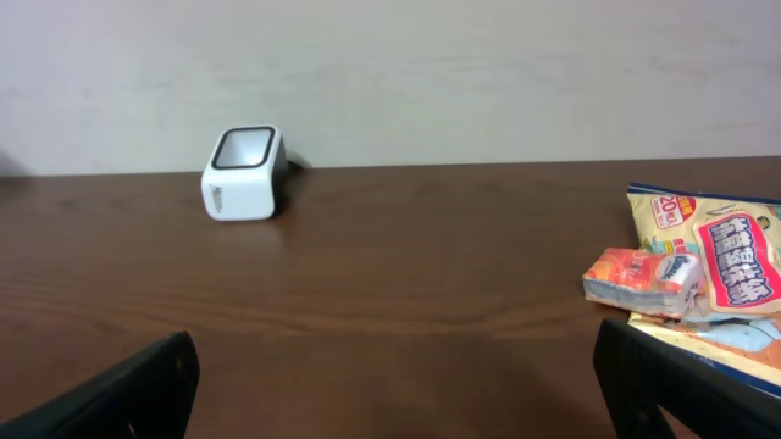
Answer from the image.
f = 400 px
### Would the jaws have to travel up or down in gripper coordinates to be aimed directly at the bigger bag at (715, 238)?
To aim directly at the bigger bag at (715, 238), the end effector must shift, in its own frame, down.

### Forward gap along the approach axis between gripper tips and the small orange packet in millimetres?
Counting only the direction the gripper points, the small orange packet is ahead of the jaw tips by 193 millimetres.

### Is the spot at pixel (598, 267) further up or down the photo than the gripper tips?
The spot at pixel (598, 267) is further up in the photo.

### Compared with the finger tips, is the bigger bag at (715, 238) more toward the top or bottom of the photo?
The bigger bag at (715, 238) is closer to the top edge than the finger tips.

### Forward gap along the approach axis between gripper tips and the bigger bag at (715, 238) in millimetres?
Counting only the direction the gripper points, the bigger bag is ahead of the jaw tips by 220 millimetres.

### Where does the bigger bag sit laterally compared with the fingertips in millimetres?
Laterally, the bigger bag lies away from the gripper tips by 272 millimetres right.

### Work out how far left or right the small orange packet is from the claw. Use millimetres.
Compared with the fingertips, the small orange packet sits off to the side by 201 millimetres right.

